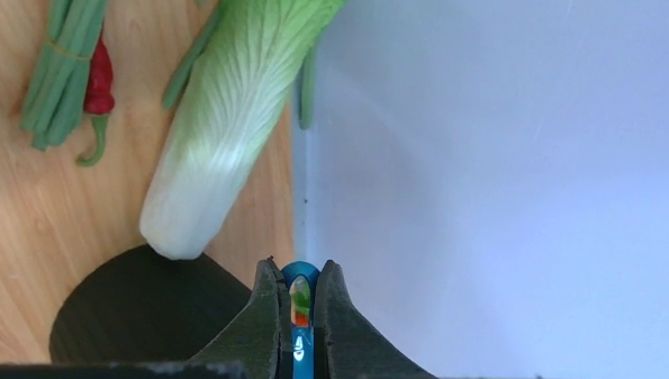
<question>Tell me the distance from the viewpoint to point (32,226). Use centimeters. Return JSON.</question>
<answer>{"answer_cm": 36.7}</answer>
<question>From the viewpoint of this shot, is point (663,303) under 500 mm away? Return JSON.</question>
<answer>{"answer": true}</answer>
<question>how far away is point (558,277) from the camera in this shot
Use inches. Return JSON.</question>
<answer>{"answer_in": 15.6}</answer>
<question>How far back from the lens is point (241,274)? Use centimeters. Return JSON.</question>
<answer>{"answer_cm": 58.0}</answer>
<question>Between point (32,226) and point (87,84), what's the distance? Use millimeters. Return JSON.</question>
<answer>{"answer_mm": 127}</answer>
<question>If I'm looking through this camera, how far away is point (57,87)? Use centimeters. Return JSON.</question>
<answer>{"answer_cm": 30.2}</answer>
